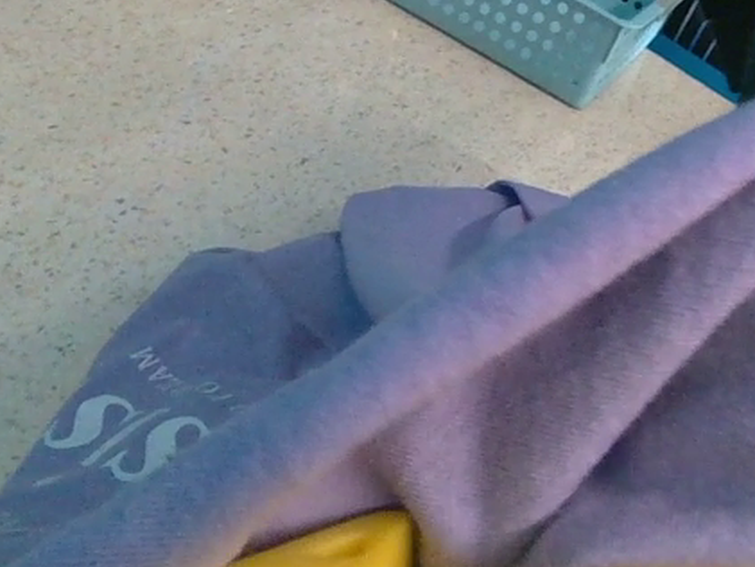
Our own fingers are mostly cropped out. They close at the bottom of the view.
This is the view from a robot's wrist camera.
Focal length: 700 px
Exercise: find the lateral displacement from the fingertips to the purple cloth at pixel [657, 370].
It comes to 1.7 cm right.

